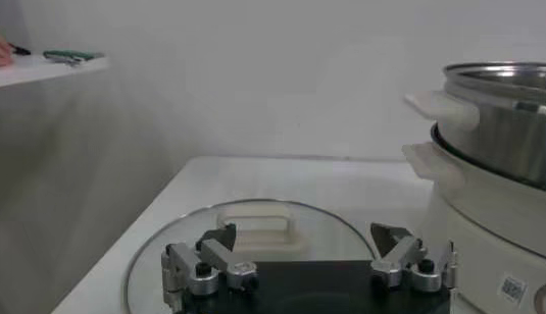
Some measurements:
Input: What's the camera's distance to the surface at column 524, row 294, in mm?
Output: approximately 265 mm
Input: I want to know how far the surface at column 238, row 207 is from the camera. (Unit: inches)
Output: approximately 15.3 in
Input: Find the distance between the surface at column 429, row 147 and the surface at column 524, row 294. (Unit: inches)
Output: approximately 6.1 in
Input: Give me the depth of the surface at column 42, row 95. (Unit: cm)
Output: approximately 72.0 cm
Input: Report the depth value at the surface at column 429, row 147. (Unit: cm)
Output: approximately 35.4 cm
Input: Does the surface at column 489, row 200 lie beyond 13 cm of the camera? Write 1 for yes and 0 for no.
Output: 1
